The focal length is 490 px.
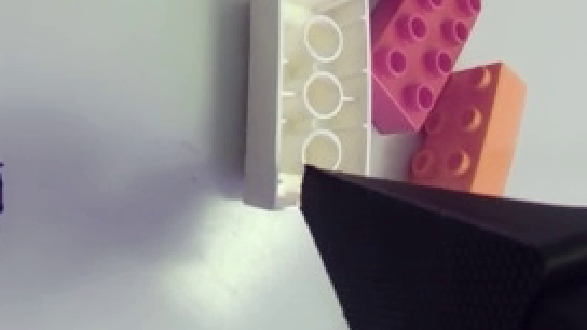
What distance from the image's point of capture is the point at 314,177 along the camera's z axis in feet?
0.37

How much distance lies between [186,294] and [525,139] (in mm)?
171

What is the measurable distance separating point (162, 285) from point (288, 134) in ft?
0.18

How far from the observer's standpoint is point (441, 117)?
0.572 ft

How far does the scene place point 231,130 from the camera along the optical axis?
0.473 feet

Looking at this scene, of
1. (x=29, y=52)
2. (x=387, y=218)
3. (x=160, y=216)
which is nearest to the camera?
(x=387, y=218)

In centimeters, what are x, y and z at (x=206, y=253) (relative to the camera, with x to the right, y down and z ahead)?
(-2.4, 2.6, 14.2)

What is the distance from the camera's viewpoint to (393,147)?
17.6cm

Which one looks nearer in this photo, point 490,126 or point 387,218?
point 387,218

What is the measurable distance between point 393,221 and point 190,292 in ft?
0.25

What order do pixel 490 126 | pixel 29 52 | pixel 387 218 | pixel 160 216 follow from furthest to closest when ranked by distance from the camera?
1. pixel 490 126
2. pixel 160 216
3. pixel 29 52
4. pixel 387 218

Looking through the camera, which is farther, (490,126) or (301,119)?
(490,126)

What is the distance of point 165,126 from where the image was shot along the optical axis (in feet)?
0.44

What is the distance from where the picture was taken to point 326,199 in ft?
0.35

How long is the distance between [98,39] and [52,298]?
0.07 metres

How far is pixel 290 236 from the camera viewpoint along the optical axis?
0.16 meters

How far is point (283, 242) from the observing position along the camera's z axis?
0.508ft

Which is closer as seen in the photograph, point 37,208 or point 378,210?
point 378,210

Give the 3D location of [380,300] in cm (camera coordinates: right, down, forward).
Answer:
(1.7, 2.6, 9.1)

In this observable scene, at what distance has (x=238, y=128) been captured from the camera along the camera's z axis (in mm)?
145

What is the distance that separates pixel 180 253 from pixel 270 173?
0.04 meters

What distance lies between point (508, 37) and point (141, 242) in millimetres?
185

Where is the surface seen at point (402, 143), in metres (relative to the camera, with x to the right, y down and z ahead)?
(0.040, -0.006, 0.178)
